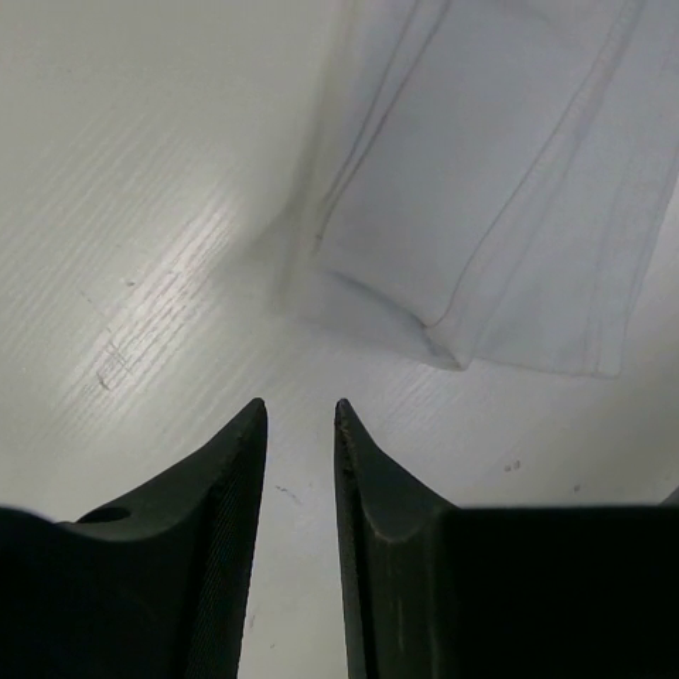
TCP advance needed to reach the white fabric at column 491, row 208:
5 inches.
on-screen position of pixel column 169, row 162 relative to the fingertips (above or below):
Above.
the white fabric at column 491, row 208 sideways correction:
Right by 3 inches.
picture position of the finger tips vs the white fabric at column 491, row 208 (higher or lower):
Lower.
